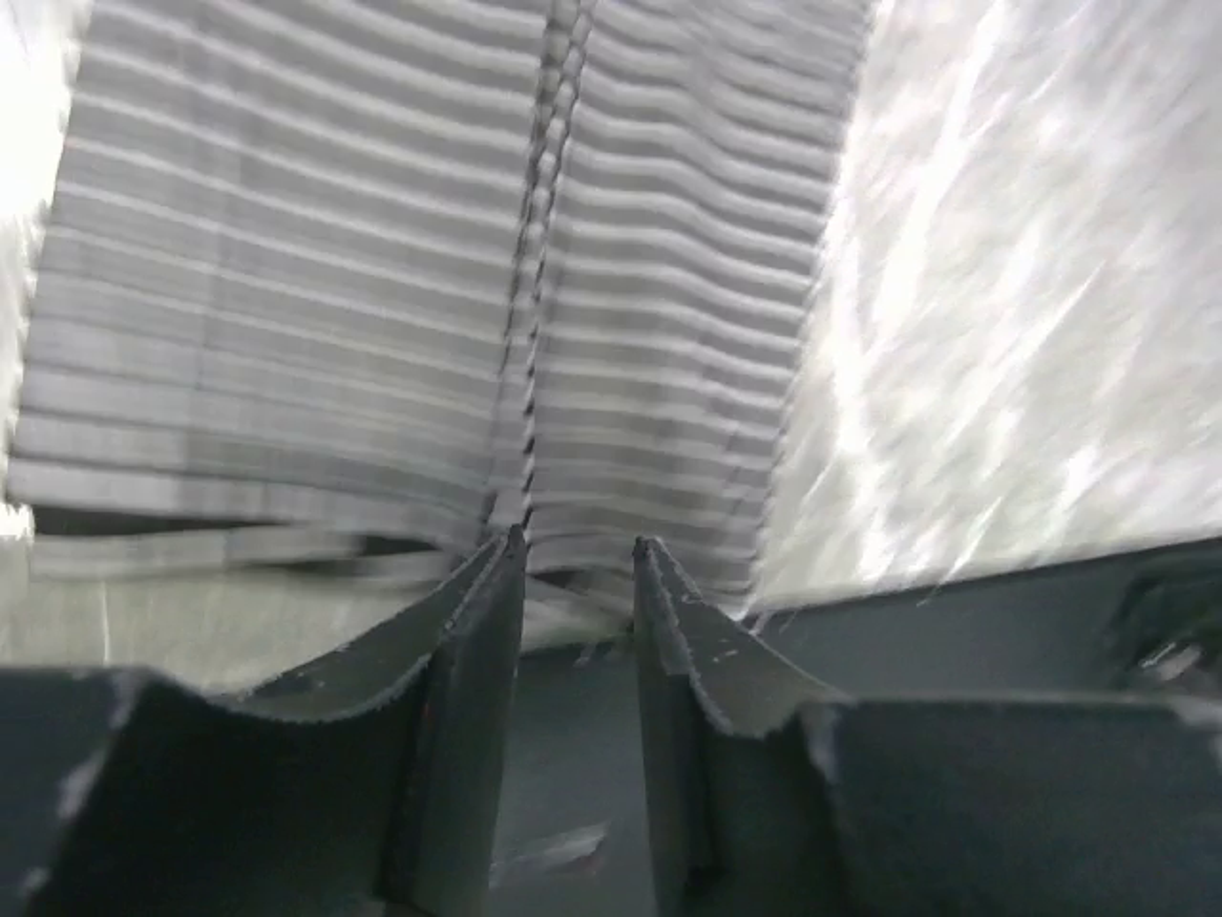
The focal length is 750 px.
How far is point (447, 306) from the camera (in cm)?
20.6
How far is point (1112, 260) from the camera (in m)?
0.31
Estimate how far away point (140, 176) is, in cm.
17.4
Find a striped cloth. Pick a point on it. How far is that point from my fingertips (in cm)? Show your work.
Where the fingertips would meet: at (578, 552), depth ~ 14.9 cm
Striped cloth: at (409, 277), depth ~ 20.1 cm
Ahead = object depth - fingertip depth = 20.1 - 14.9 = 5.2 cm
Right of the fingertips ~ -4.8 cm
Down from the fingertips ~ -6.8 cm
Total distance = sqrt(ahead**2 + right**2 + down**2) = sqrt(5.2**2 + (-4.8)**2 + (-6.8)**2) = 9.8 cm
